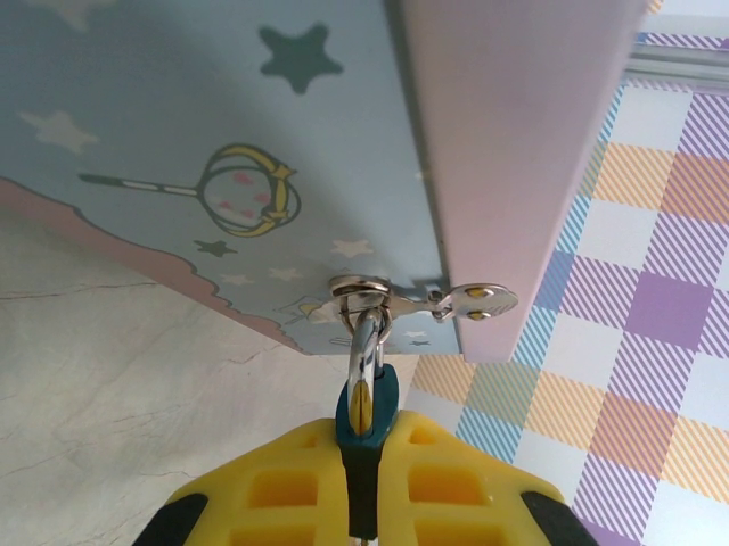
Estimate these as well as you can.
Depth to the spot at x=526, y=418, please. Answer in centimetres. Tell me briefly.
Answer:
Seen from the camera, the spot at x=526, y=418 lies at a depth of 64.4 centimetres.
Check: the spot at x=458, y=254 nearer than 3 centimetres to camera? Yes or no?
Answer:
No
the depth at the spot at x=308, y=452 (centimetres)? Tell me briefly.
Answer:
The spot at x=308, y=452 sits 7.4 centimetres from the camera.
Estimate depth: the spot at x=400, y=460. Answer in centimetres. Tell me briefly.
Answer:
The distance from the camera to the spot at x=400, y=460 is 7.1 centimetres.
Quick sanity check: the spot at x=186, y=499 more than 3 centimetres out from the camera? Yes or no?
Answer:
Yes
